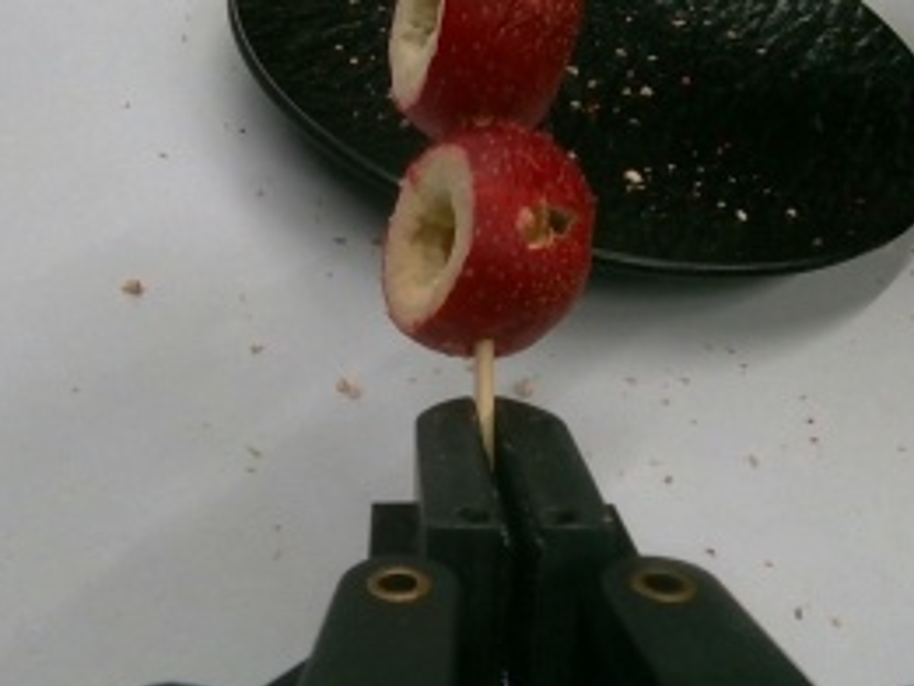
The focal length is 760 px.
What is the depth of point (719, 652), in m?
0.061
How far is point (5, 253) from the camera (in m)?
0.171
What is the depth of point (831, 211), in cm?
18.8
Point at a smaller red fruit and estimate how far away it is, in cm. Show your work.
Pixel: (488, 250)
Edge pixels: (480, 336), (497, 123)
Apparent span = √((497 − 480)² + (336 − 123)²) = 214 px
Physical span ≈ 2.4 cm
Depth = focal length × physical span / apparent span = 760 × 2.4 / 214 = 8.5 cm
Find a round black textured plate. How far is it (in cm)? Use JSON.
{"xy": [751, 124], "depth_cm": 22.2}
